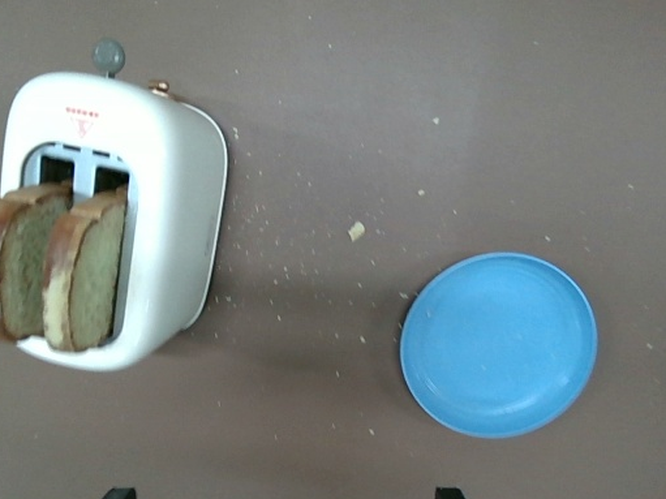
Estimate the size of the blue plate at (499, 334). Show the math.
True span ≈ 19.8 cm
Edges: (400, 345), (596, 345)
Span in the image = 596 − 400 = 196 px
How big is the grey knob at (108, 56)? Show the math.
True span ≈ 2.5 cm
Edges: (96, 69), (120, 45)
Span in the image = √((120 − 96)² + (69 − 45)²) = 34 px
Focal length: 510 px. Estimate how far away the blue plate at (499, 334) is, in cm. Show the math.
Depth = focal length × true span ÷ span in the image = 510 × 19.8 ÷ 196 = 51.5 cm
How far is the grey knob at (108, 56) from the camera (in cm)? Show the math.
Depth = focal length × true span ÷ span in the image = 510 × 2.5 ÷ 34 = 37.5 cm
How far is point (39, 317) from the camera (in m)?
0.368
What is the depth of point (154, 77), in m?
0.496
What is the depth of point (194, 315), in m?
0.530
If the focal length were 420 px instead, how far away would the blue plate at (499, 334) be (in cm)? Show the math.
Depth = focal length × true span ÷ span in the image = 420 × 19.8 ÷ 196 = 42.4 cm
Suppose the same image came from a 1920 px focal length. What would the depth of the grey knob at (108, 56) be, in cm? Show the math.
Depth = focal length × true span ÷ span in the image = 1920 × 2.5 ÷ 34 = 141.2 cm
